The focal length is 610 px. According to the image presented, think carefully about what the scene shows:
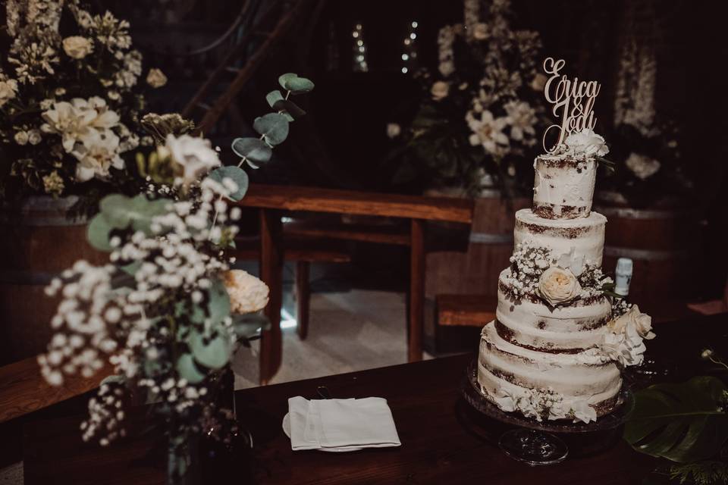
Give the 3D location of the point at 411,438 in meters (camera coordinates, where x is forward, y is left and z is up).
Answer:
(1.56, -0.12, -0.50)

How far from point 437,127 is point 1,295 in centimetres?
235

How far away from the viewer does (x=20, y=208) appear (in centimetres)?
237

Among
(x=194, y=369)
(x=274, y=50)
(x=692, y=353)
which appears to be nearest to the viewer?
(x=194, y=369)

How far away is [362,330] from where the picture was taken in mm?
4031

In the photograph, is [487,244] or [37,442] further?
[487,244]

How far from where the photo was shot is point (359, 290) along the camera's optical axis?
489cm

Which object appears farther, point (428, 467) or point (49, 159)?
point (49, 159)

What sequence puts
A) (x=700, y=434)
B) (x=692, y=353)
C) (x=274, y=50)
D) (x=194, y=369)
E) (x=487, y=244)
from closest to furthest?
1. (x=194, y=369)
2. (x=700, y=434)
3. (x=692, y=353)
4. (x=487, y=244)
5. (x=274, y=50)

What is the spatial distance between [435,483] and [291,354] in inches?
90.5

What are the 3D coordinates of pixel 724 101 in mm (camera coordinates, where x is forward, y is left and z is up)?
(4301, -2535, 989)

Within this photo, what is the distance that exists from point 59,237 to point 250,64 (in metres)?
2.51

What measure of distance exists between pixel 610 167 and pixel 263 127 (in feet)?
2.84

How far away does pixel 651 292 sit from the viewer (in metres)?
3.45

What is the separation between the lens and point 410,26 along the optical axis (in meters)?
5.56

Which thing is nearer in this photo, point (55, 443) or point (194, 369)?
point (194, 369)

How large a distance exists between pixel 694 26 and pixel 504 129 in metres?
1.59

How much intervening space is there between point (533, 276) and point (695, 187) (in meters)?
3.58

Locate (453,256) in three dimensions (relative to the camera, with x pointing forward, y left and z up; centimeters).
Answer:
(353, -52, -8)

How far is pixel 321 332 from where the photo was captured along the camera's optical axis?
3.97 metres

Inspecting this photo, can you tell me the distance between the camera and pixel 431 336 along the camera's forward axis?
3658 millimetres

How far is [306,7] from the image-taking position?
16.5 feet

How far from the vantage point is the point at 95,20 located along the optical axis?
250cm
